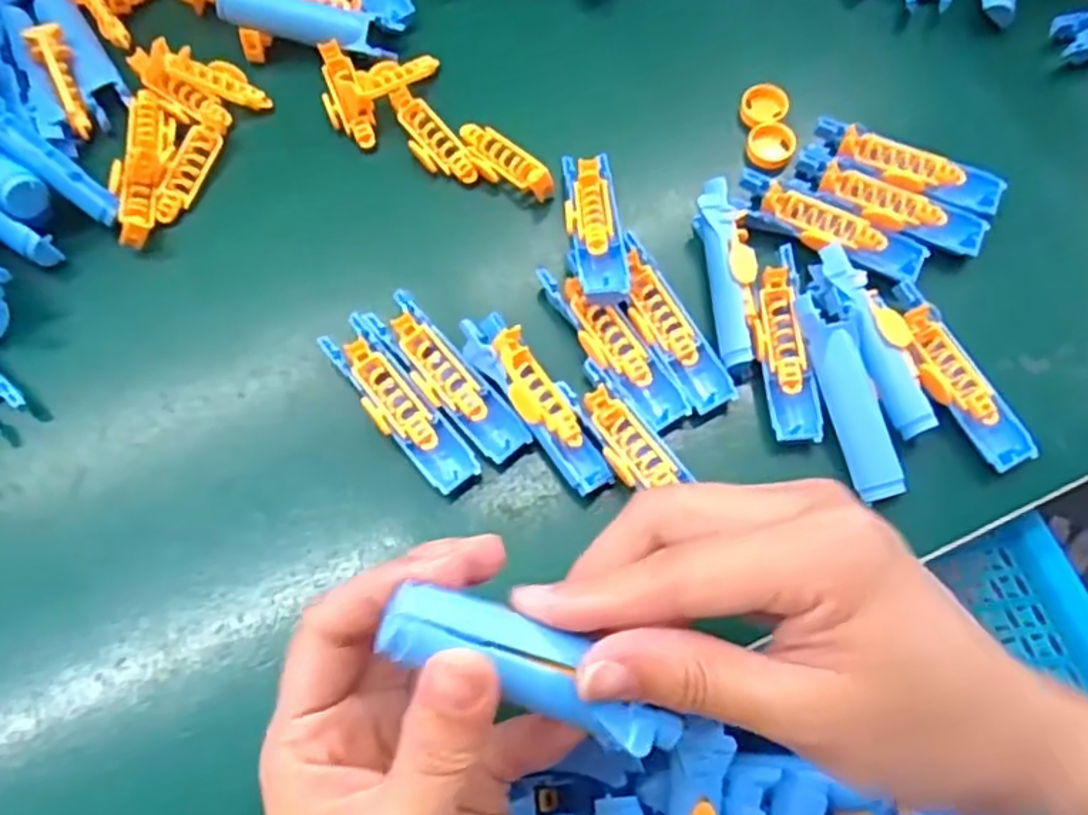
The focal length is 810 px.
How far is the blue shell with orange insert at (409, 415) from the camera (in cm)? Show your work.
Endpoints: (329, 336), (466, 484)
Physical size ≈ 7.4 cm
Size in pixels = √((466 - 329)² + (484 - 336)²) = 202 px
Distance = focal length × physical size / size in pixels = 810 × 7.4 / 202 = 29.7 cm
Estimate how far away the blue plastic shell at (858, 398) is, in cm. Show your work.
Endpoints: (810, 292), (882, 500)
Physical size ≈ 7.9 cm
Size in pixels = √((882 - 810)² + (500 - 292)²) = 220 px
Distance = focal length × physical size / size in pixels = 810 × 7.9 / 220 = 29.1 cm
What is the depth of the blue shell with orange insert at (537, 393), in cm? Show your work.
Endpoints: (468, 318), (591, 494)
Physical size ≈ 7.7 cm
Size in pixels = √((591 - 468)² + (494 - 318)²) = 215 px
Distance = focal length × physical size / size in pixels = 810 × 7.7 / 215 = 29.0 cm
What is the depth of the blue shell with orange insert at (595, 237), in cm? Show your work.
Endpoints: (583, 158), (607, 304)
Physical size ≈ 5.6 cm
Size in pixels = √((607 - 583)² + (304 - 158)²) = 148 px
Distance = focal length × physical size / size in pixels = 810 × 5.6 / 148 = 30.6 cm
